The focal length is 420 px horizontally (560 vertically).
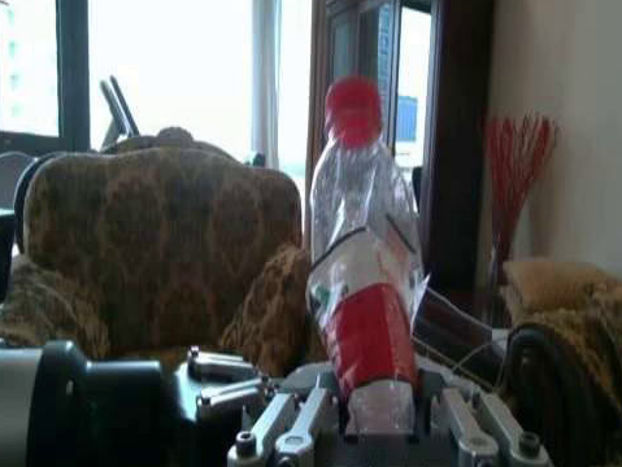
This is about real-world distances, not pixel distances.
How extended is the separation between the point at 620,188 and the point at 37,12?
3890 mm

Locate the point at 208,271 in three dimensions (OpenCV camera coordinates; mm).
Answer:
(-405, 115, 1726)

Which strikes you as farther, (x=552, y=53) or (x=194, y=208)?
(x=552, y=53)

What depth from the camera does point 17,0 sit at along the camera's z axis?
326.2 centimetres

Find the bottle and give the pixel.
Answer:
(366, 284)

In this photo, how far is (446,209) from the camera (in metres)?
2.541

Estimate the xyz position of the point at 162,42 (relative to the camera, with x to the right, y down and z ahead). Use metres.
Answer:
(-1.231, -1.202, 3.689)

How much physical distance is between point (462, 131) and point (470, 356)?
1.310 m

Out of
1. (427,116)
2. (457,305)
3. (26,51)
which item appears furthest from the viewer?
(26,51)

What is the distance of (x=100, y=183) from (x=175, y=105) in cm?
232.4

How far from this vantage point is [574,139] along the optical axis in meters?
2.075

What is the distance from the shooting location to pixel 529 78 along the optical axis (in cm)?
233.4

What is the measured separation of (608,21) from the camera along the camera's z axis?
6.336 feet

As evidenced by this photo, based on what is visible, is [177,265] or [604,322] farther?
[177,265]

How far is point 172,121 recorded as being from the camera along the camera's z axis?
12.305 feet

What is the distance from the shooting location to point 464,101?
2524mm

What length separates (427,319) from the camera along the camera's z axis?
6.178 ft

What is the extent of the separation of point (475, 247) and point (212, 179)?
1.734m
